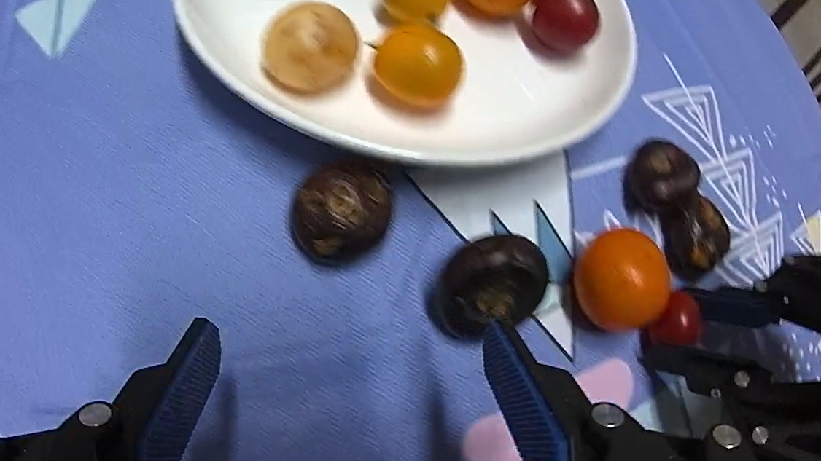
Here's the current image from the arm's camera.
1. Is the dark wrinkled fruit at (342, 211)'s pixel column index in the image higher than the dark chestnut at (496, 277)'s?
no
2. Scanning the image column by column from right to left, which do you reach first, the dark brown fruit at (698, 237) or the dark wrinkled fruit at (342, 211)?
the dark brown fruit
